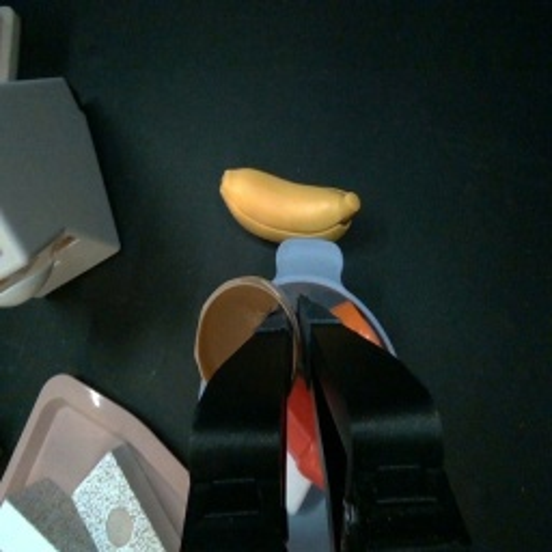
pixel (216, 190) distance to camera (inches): 10.5
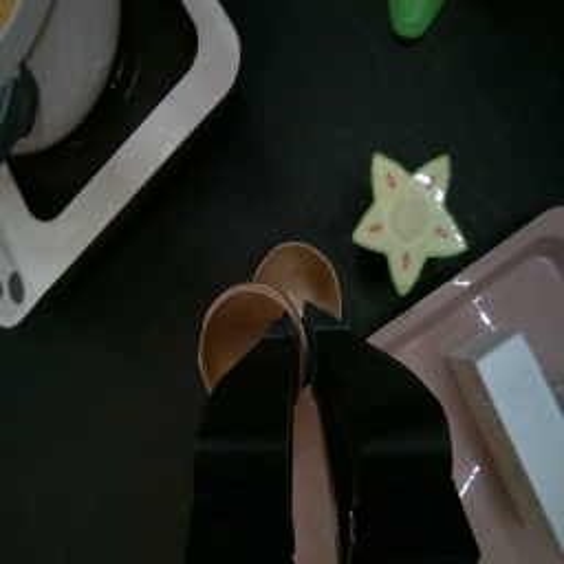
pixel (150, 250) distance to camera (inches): 8.1
